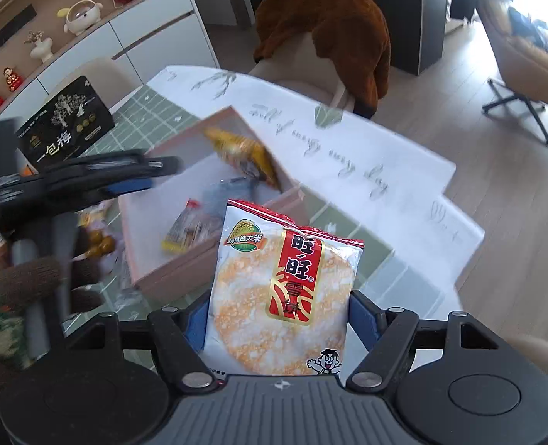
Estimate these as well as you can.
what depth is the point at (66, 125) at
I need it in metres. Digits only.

0.516

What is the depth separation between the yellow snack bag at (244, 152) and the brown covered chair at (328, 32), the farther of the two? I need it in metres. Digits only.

0.434

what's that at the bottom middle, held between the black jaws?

a bag of snacks

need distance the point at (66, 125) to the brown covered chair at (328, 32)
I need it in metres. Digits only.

0.779

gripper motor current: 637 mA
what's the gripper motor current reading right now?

the gripper motor current is 637 mA.

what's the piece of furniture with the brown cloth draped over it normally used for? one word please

sitting

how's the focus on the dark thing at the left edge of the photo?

blurry, out of focus

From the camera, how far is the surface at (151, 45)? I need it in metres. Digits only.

1.141

